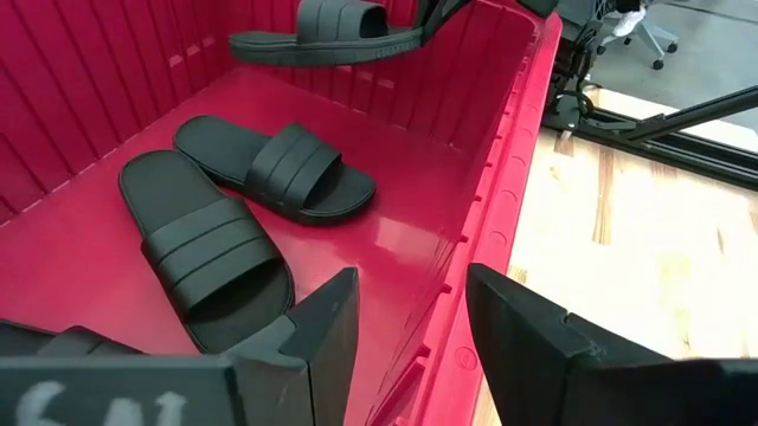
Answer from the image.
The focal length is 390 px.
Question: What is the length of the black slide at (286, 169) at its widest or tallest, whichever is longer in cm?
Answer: 23.5

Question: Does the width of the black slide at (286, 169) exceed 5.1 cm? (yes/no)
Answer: yes

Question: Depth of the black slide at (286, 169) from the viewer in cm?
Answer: 39.8

